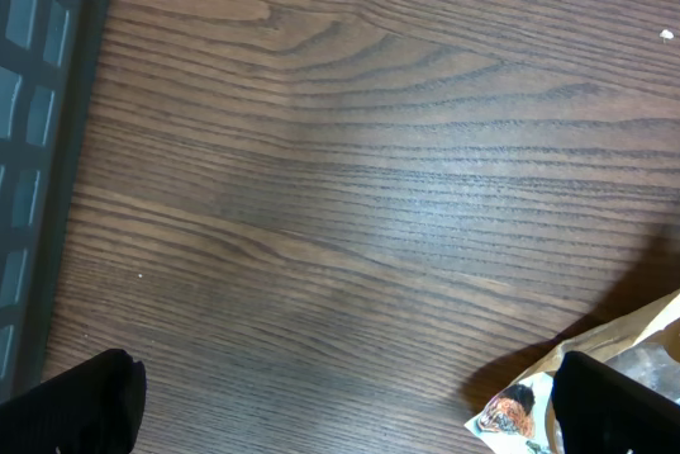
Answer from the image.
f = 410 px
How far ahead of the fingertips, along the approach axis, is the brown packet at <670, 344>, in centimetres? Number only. 8.6
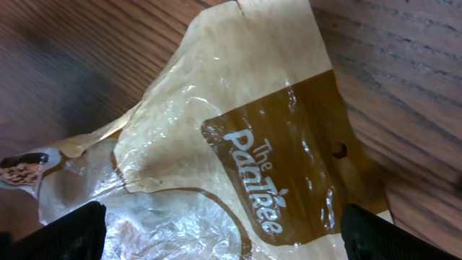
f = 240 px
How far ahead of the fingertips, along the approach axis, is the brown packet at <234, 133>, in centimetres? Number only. 1.7
